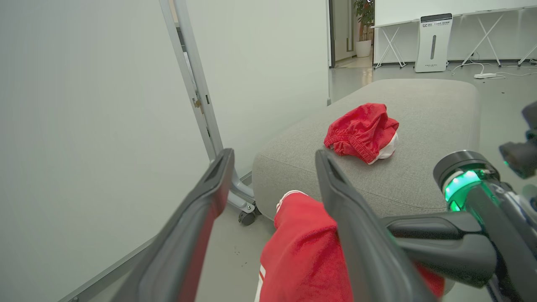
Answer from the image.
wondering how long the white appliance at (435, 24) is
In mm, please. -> I make the white appliance at (435, 24) about 692 millimeters.
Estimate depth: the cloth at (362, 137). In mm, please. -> The depth is 437 millimeters.
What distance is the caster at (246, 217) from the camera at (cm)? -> I'd estimate 80.3 centimeters.
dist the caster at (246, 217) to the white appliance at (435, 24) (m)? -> Roughly 3.273 meters in a straight line.
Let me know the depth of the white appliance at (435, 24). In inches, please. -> About 97.4 inches.
